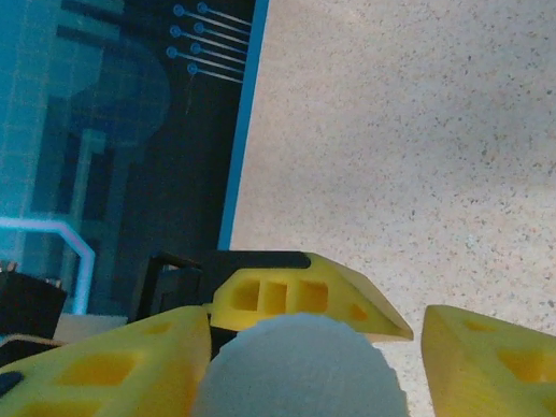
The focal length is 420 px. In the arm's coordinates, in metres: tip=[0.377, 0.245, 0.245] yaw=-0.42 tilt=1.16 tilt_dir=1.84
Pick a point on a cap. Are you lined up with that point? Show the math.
Cap: at (298, 371)
Spot straight below the gripper: (315, 327)
Error right in the picture ~ 0.009 m, after correcting for the viewing angle (in raw pixels, the point is left of the landing spot)
Error up in the picture ~ -0.007 m
Picture right, in the arm's axes = (cos(yaw), sin(yaw)) = (cos(-0.42), sin(-0.42)) = (0.913, -0.408)
Picture up, in the arm's axes = (-sin(yaw), cos(yaw)) = (0.408, 0.913)
Move = error right * picture right + error up * picture up = 0.009 * (0.913, -0.408) + (-0.007) * (0.408, 0.913) = (0.005, -0.010) m
New position = tip + move = (0.377, 0.245) + (0.005, -0.010) = (0.382, 0.235) m
Distance to move = sqrt(0.005**2 + (-0.010)**2) = 0.011 m
Lined up (within 0.02 m)? 0.011 < 0.02, so yes
